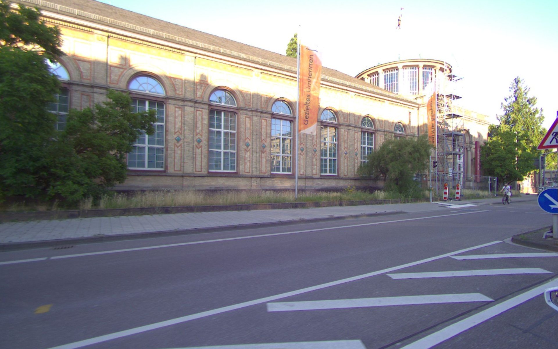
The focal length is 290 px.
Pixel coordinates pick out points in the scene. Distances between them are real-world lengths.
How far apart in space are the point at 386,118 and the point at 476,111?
1871cm

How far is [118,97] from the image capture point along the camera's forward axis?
1225 cm

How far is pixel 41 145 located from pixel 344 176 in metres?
21.4

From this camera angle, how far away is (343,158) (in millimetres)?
26188

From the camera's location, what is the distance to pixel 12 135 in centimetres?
871

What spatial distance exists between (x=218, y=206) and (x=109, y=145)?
17.2 feet

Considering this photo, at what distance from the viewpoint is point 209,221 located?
1040 centimetres

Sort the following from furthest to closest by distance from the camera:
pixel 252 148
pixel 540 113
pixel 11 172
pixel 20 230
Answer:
pixel 540 113
pixel 252 148
pixel 11 172
pixel 20 230

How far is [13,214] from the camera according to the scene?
32.4 ft

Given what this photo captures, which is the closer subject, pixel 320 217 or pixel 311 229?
pixel 311 229

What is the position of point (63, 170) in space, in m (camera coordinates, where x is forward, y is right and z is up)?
(10.64, -8.09, 0.20)

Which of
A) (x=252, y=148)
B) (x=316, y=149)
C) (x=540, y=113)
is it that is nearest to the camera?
(x=252, y=148)

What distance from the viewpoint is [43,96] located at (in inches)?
335

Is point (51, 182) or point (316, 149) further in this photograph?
point (316, 149)

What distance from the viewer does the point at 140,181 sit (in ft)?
56.4

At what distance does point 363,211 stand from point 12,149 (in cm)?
1440

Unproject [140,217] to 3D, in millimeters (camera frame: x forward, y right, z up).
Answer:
(10700, -5254, -1477)

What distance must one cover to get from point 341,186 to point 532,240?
1899 centimetres

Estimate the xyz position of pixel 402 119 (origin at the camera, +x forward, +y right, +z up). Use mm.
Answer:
(30844, 13078, 5856)

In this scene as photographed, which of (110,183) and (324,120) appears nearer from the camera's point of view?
(110,183)

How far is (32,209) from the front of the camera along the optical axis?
10106mm

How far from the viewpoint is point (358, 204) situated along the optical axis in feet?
57.1

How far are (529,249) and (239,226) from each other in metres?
7.94
